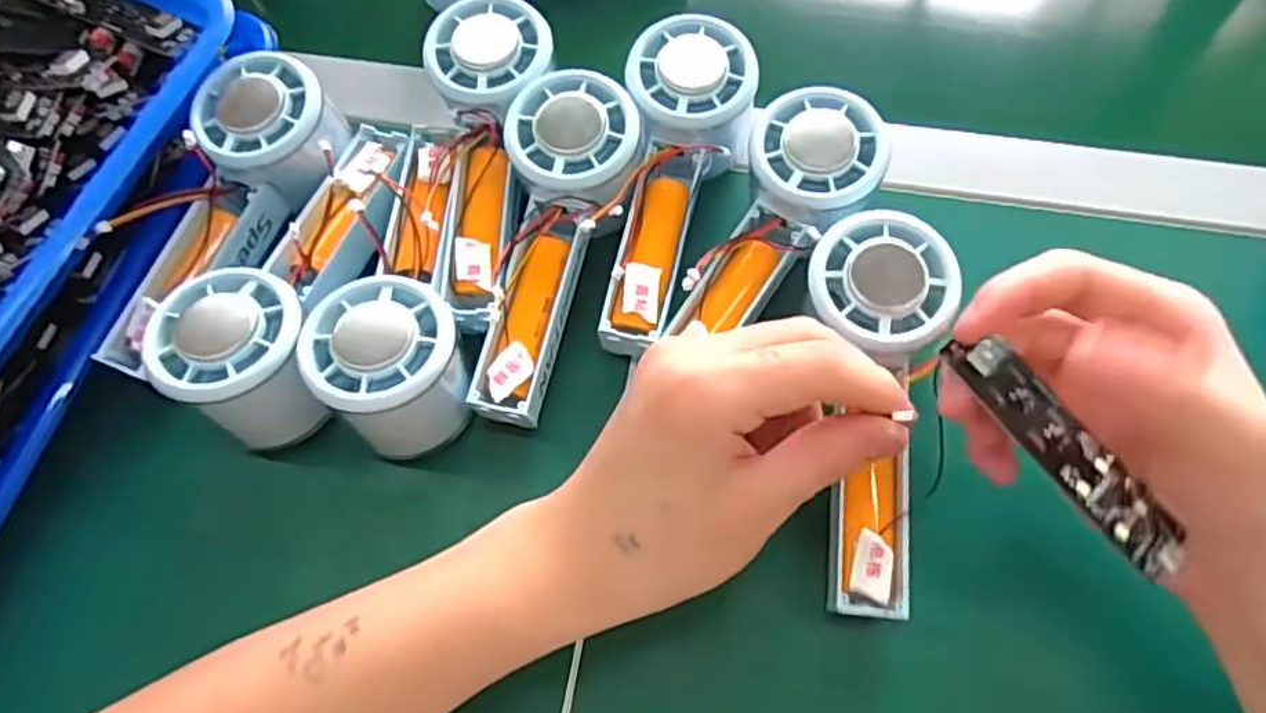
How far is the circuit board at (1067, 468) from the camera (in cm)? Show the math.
Opposite edges: (953, 340), (1175, 569)
Physical size ~ 9.9 cm
Apparent size = sqrt((1175 - 953)**2 + (569 - 340)**2) = 319 px
Focal length ~ 780 px
Depth = focal length * physical size / apparent size = 780 * 9.9 / 319 = 24.2 cm
